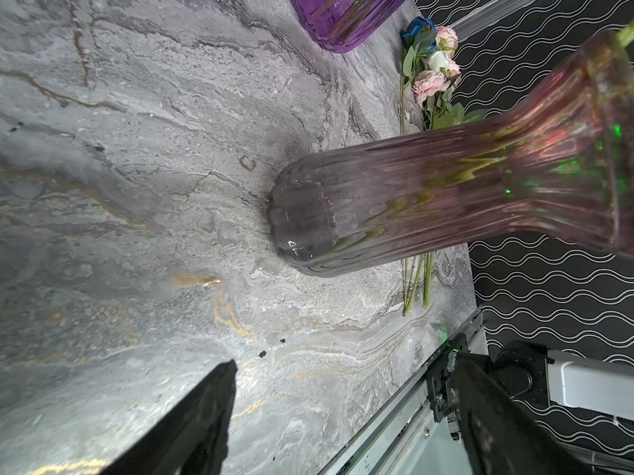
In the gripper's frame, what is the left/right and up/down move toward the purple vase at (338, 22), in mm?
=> The gripper should go 10 mm to the left and 142 mm up.
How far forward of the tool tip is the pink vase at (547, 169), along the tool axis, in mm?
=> 48 mm ahead.
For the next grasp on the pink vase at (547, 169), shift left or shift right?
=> Confirmed: right.
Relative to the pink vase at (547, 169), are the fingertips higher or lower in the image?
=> In the image, the fingertips appear lower than the pink vase at (547, 169).
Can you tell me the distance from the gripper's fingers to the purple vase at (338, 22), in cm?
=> The purple vase at (338, 22) is 32 cm away.
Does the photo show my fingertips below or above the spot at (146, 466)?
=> The fingertips appear above the spot at (146, 466) in the photo.
